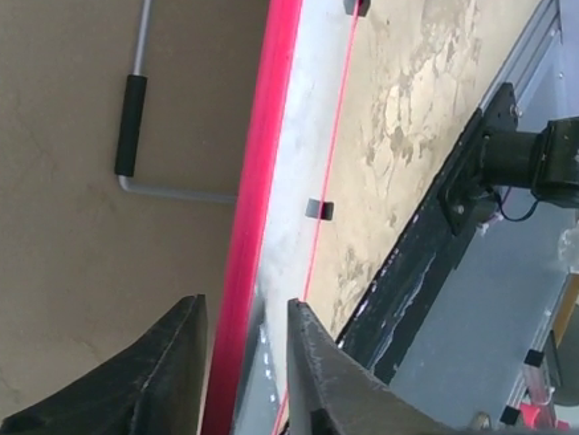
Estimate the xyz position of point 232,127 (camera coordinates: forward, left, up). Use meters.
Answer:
(0.361, 0.036, 0.057)

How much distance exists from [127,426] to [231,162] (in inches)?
11.81

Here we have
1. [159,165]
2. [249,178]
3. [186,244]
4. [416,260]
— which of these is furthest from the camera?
[416,260]

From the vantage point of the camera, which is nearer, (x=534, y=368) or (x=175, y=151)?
(x=175, y=151)

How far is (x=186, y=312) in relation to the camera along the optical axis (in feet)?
0.418

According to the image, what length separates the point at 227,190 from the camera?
0.367 m

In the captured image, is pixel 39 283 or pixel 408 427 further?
pixel 39 283

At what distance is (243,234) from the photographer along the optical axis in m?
0.108

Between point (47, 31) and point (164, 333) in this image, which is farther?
point (47, 31)

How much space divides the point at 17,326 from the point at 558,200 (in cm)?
52.0

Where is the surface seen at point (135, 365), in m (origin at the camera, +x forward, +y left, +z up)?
(0.096, 0.026, -0.025)

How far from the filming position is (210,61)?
33.7 centimetres

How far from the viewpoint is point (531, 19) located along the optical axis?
744mm

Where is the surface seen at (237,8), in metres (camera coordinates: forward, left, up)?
(0.347, 0.032, 0.128)

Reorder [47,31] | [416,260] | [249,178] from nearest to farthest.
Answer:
[249,178] < [47,31] < [416,260]

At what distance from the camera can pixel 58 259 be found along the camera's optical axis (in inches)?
11.11

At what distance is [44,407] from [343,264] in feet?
1.383

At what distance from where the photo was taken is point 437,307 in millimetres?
650

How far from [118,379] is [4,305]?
8.08 inches

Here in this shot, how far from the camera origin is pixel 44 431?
0.066 meters

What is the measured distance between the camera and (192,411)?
12.2 cm

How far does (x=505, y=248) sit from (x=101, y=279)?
2.085 feet

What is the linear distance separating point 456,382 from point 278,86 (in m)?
0.711
